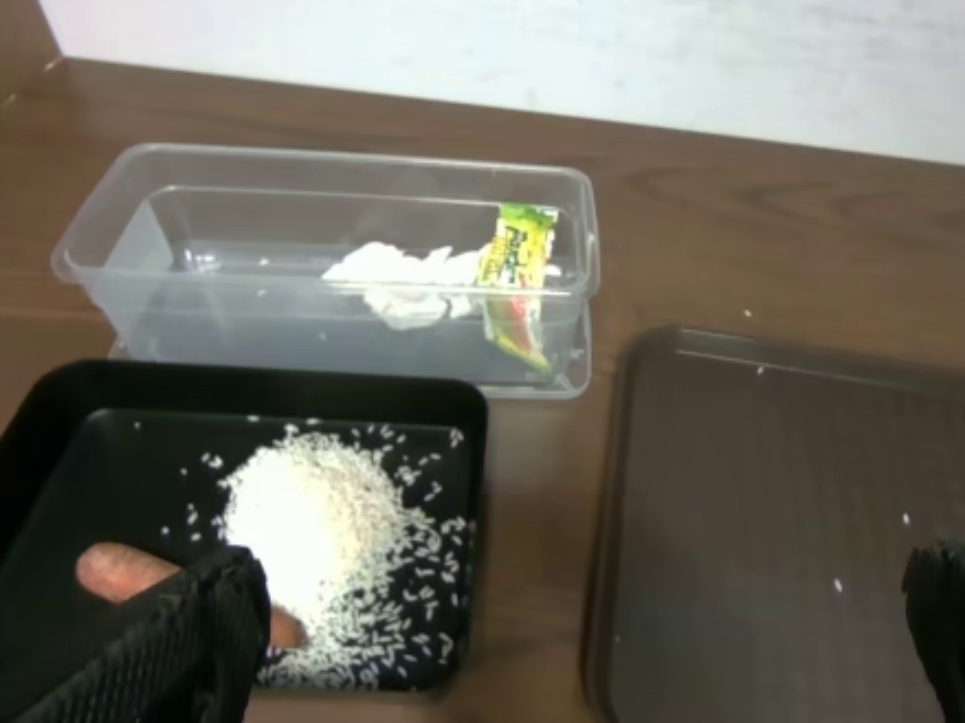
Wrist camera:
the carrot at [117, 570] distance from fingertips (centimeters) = 39
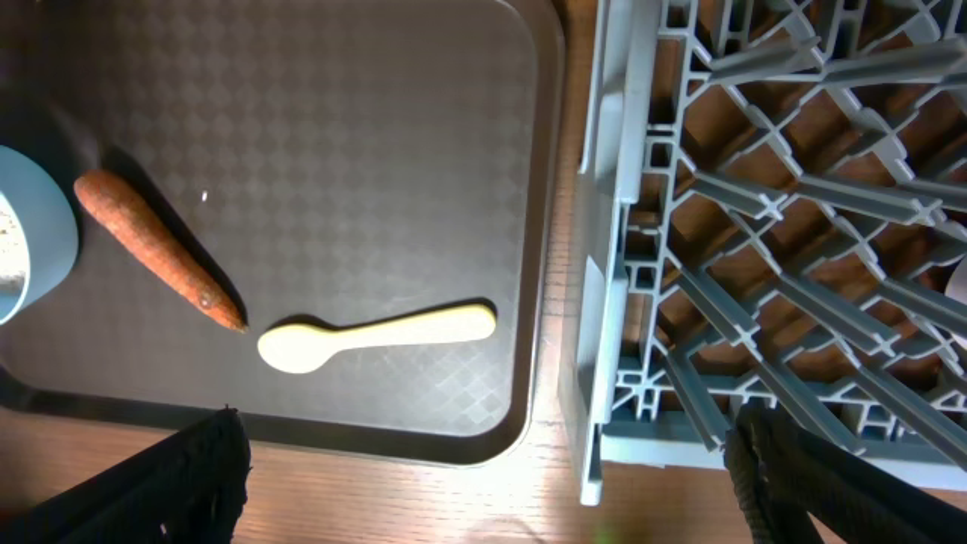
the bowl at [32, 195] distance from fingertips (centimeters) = 33
